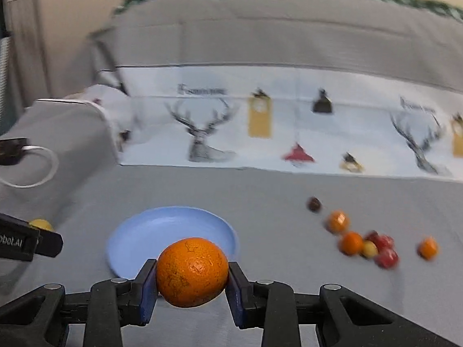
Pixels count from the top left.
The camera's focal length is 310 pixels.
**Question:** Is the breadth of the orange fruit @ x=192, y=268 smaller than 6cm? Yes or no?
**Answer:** Yes.

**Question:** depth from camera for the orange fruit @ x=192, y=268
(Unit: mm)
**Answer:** The camera is 122mm from the orange fruit @ x=192, y=268.

